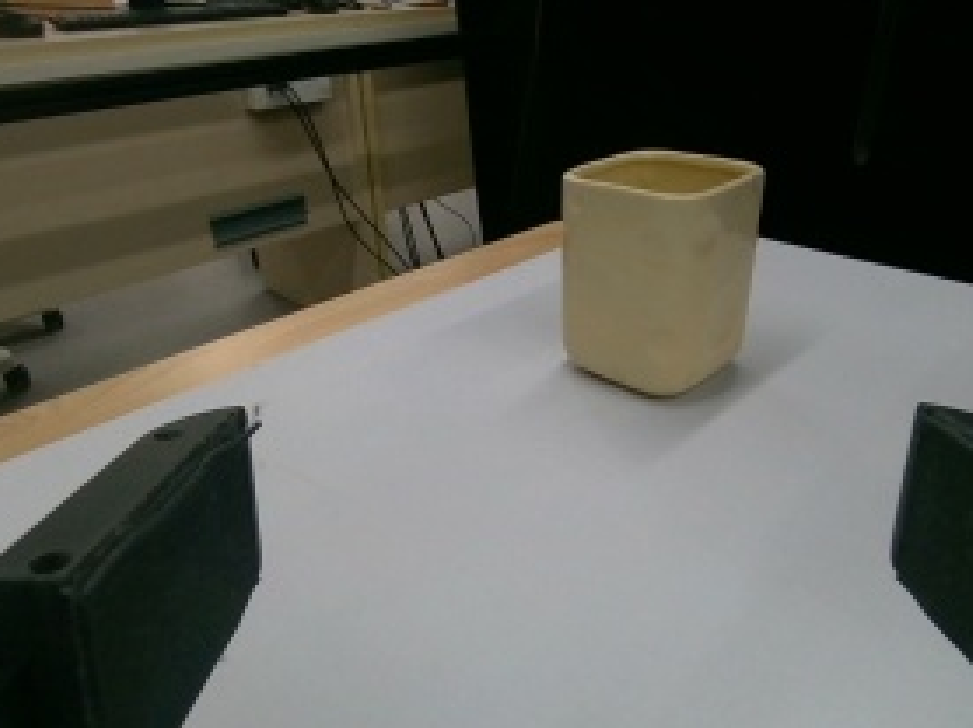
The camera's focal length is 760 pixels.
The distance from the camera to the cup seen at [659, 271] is 36.1 cm.
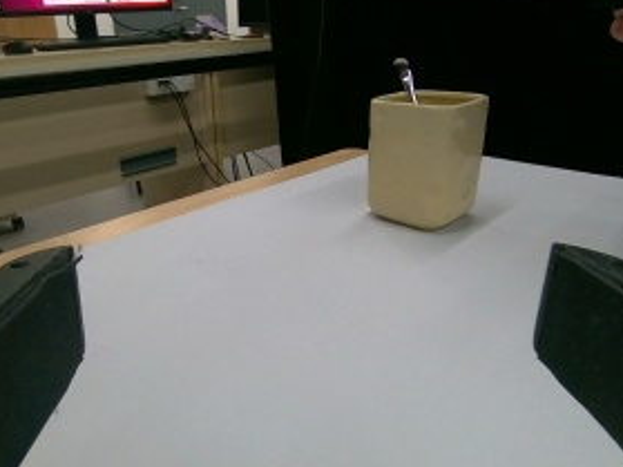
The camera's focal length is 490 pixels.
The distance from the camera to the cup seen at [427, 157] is 40.0 cm.
